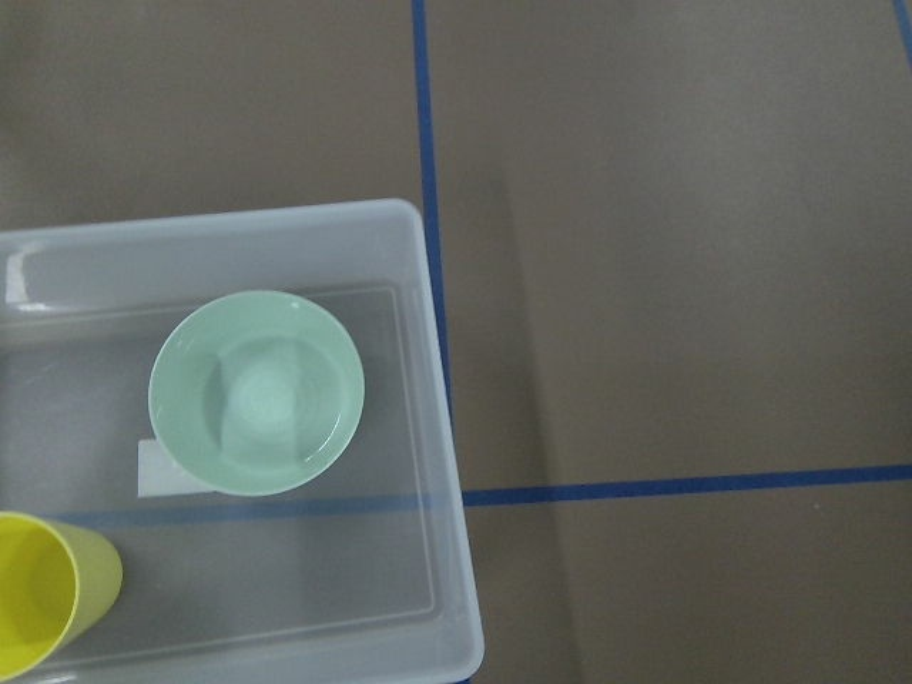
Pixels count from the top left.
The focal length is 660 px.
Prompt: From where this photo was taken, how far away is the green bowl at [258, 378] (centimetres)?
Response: approx. 42.3 cm

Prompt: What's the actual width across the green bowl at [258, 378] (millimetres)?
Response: approx. 122 mm

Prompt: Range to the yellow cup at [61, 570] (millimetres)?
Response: approx. 384 mm

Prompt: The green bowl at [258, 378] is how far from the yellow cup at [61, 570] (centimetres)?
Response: approx. 15.6 cm

